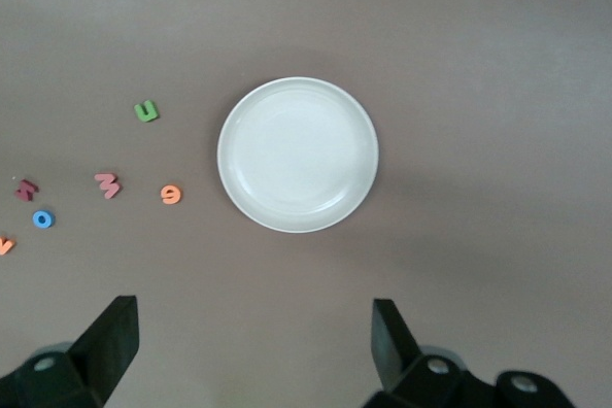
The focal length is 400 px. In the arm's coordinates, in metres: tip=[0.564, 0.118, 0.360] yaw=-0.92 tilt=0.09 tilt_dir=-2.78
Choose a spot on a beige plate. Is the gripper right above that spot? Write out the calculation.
Beige plate: at (298, 154)
Spot straight below the gripper: (281, 152)
Offset right in the picture ≈ 0.022 m
Offset up in the picture ≈ -0.002 m
Picture right, in the arm's axes = (cos(yaw), sin(yaw)) = (cos(-0.92), sin(-0.92)) = (0.606, -0.796)
Picture up, in the arm's axes = (-sin(yaw), cos(yaw)) = (0.796, 0.606)
Move = offset right × picture right + offset up × picture up = 0.022 × (0.606, -0.796) + (-0.002) × (0.796, 0.606) = (0.012, -0.019) m
New position = tip + move = (0.564, 0.118) + (0.012, -0.019) = (0.576, 0.099) m
Length of the move = √(0.012² + (-0.019)²) = 0.022 m
Lined up (within 0.02 m)? 0.022 ≥ 0.02, so no
